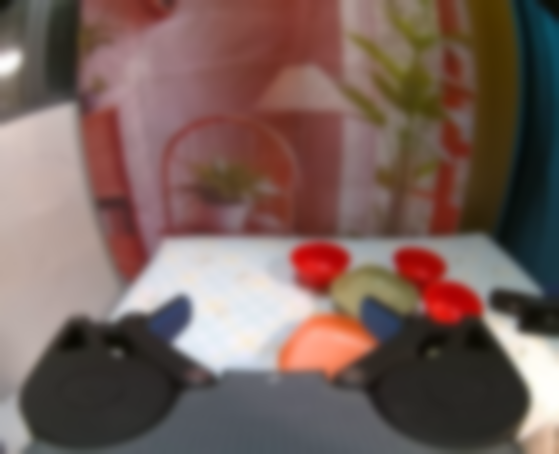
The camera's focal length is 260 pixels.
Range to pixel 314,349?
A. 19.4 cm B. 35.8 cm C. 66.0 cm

B. 35.8 cm

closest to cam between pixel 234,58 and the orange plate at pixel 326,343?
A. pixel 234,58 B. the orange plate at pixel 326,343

B. the orange plate at pixel 326,343

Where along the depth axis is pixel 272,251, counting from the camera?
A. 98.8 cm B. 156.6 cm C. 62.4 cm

C. 62.4 cm

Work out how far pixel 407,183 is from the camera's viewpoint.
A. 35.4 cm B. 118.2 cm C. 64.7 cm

C. 64.7 cm

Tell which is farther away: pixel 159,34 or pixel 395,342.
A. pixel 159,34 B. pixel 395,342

A. pixel 159,34

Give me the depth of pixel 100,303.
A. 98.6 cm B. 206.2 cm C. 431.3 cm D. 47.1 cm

A. 98.6 cm

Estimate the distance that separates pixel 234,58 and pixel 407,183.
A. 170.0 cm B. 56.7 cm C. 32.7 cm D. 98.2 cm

B. 56.7 cm

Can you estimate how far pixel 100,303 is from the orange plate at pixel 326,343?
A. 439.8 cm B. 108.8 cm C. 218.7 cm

B. 108.8 cm

